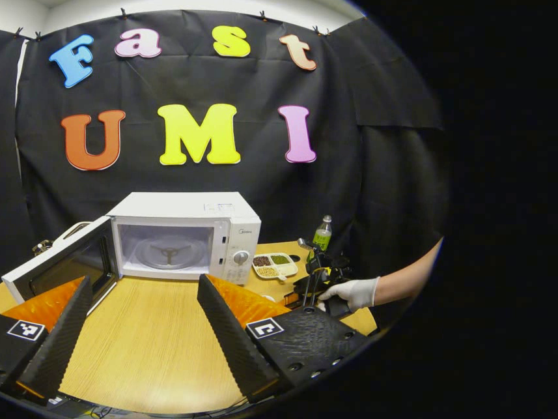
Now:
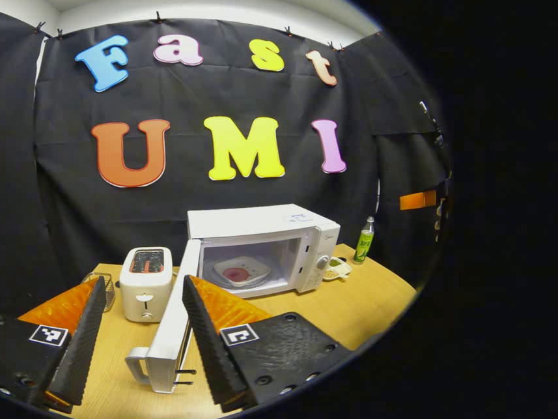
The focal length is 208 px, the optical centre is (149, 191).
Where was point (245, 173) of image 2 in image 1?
[196, 159]
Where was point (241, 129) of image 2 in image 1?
[195, 116]
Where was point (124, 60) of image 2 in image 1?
[90, 57]
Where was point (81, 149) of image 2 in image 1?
[53, 138]
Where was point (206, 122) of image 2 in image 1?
[160, 111]
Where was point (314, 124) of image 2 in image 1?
[281, 110]
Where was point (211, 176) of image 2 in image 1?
[162, 161]
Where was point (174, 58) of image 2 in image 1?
[133, 52]
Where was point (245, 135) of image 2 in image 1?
[199, 122]
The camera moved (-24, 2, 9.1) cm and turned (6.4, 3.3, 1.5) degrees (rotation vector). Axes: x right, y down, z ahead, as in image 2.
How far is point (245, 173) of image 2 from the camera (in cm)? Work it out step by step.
In image 1: (196, 159)
Lens distortion: too large to triangulate
Depth by eye ≈ 77.2 cm
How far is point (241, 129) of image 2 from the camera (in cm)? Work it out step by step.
In image 1: (195, 116)
Lens distortion: too large to triangulate
Depth by eye ≈ 76.3 cm
